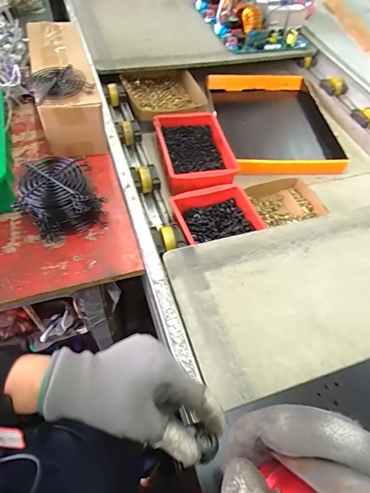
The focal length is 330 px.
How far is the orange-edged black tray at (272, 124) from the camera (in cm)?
79.0
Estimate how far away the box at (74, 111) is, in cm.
62.9
